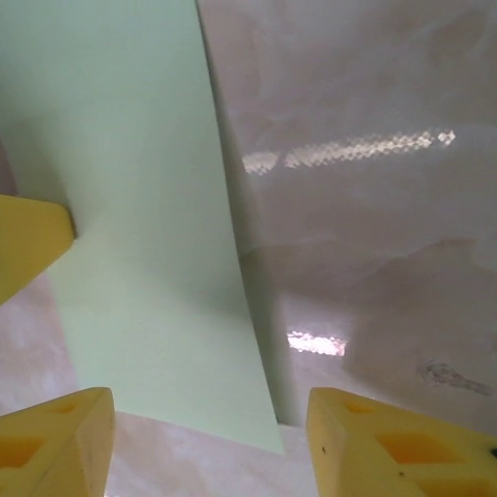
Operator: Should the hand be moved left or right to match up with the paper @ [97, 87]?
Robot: left
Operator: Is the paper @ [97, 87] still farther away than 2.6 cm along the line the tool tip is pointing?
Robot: yes
